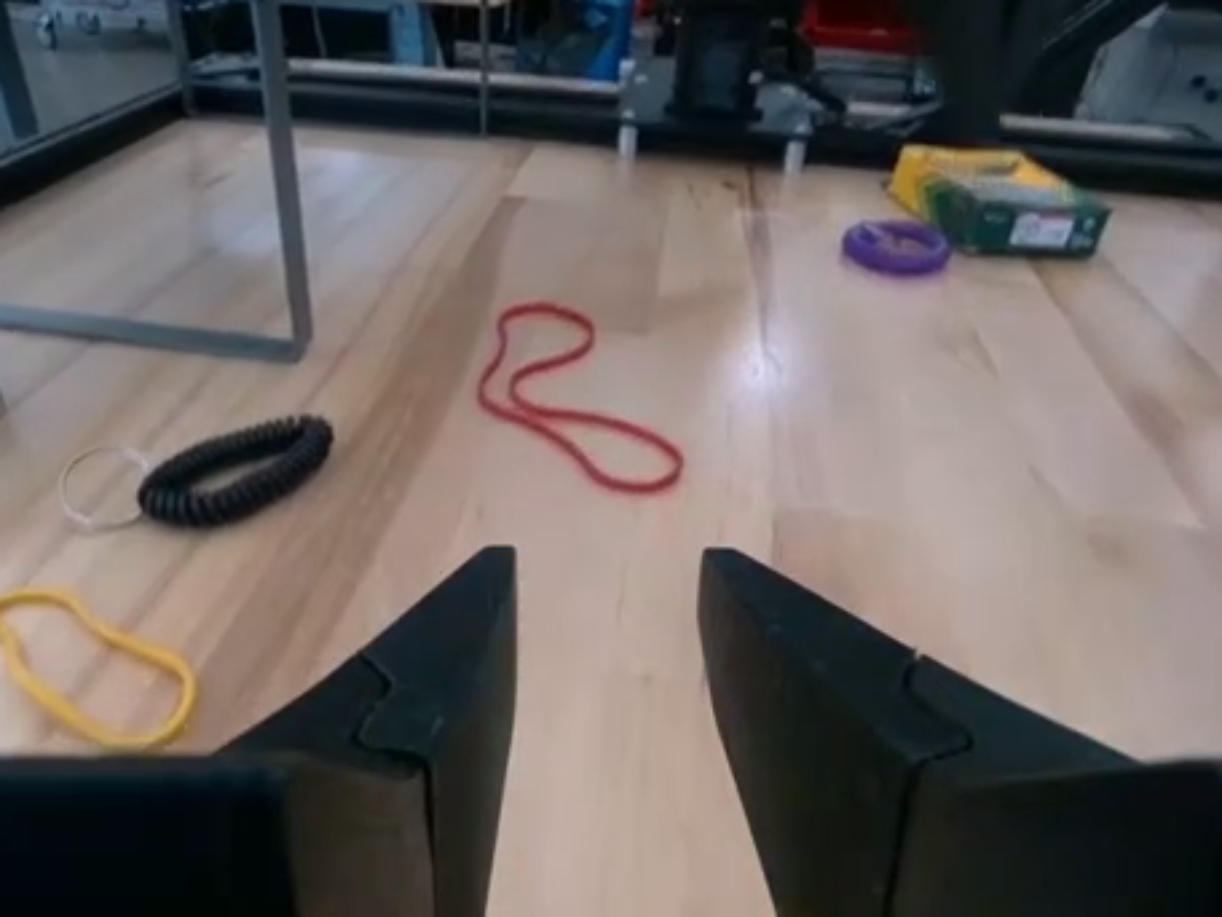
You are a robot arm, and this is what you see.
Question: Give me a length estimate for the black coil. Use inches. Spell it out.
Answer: Two inches.

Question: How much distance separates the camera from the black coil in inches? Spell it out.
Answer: Eleven inches.

